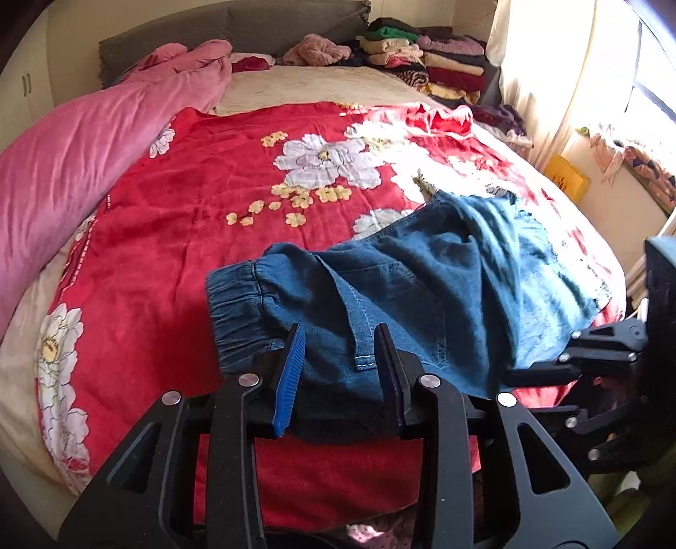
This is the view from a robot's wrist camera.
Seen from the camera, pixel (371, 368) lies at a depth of 0.136 meters.
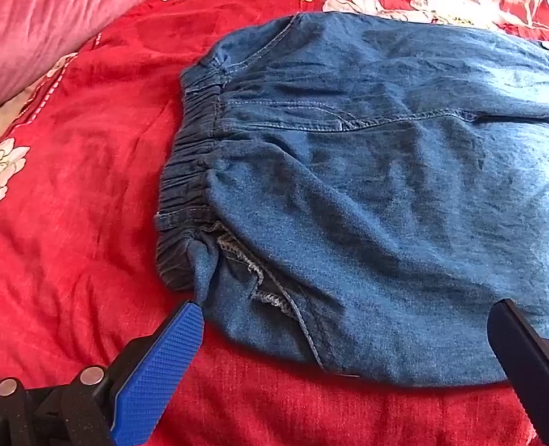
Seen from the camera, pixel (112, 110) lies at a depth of 0.287 meters.
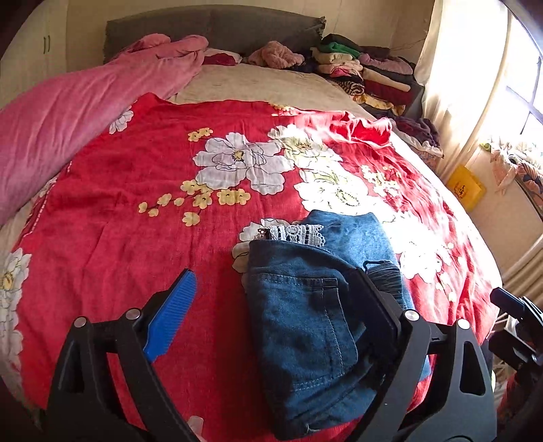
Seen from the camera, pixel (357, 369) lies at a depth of 0.119 meters.
